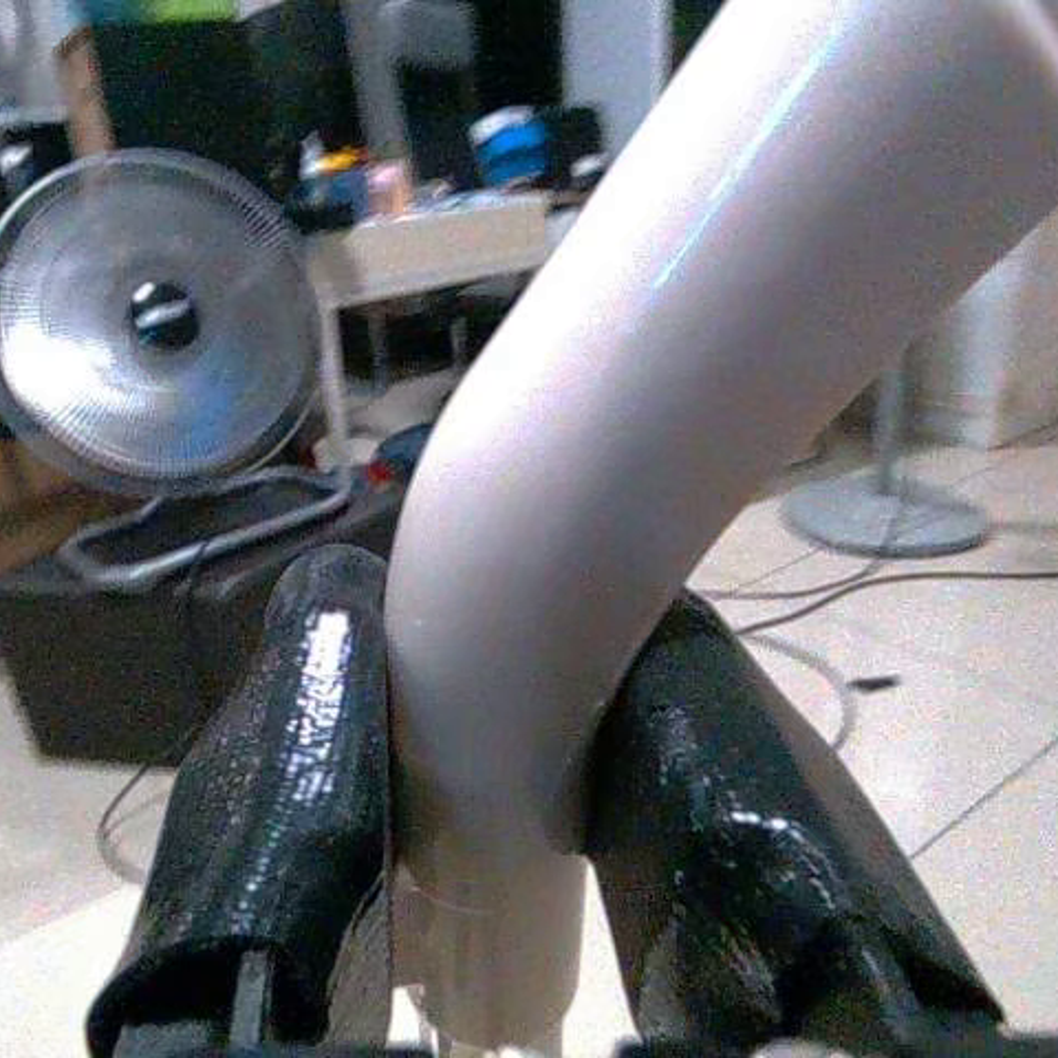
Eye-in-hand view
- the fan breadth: 40.6 cm.
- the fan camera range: 106.2 cm.
